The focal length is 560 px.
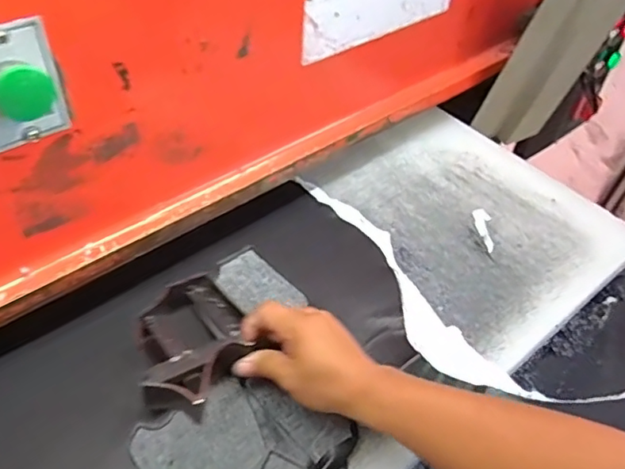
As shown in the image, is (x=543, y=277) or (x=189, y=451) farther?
(x=543, y=277)

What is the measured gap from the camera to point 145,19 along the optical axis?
43.2 cm

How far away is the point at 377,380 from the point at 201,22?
0.33 meters

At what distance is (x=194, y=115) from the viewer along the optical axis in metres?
0.52

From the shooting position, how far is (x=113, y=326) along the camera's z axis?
26.17 inches

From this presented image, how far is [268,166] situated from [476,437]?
35.8 cm

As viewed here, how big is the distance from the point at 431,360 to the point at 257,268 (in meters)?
0.21

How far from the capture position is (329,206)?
68.6cm

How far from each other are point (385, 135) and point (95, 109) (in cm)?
45.1

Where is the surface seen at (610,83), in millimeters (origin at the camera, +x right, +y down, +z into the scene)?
(928, -471, 1743)

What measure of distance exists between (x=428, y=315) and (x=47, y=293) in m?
0.37

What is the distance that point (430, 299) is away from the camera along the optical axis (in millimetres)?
598

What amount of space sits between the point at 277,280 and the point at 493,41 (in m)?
0.52

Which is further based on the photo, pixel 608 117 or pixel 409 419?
pixel 608 117

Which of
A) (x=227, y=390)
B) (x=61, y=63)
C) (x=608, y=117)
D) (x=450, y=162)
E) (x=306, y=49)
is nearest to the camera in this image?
(x=61, y=63)

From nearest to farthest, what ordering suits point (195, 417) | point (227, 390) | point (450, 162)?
1. point (195, 417)
2. point (227, 390)
3. point (450, 162)

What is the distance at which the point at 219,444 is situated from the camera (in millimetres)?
474

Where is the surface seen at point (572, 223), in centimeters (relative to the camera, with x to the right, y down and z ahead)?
(32.8, -1.5, 70.5)

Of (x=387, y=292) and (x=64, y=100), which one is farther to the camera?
(x=387, y=292)

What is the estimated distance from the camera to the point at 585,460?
0.36 metres

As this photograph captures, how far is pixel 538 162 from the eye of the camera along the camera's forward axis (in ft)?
6.60

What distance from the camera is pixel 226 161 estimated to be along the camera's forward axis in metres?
0.59

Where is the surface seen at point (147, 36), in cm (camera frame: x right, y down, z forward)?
(-13.1, -15.7, 44.2)
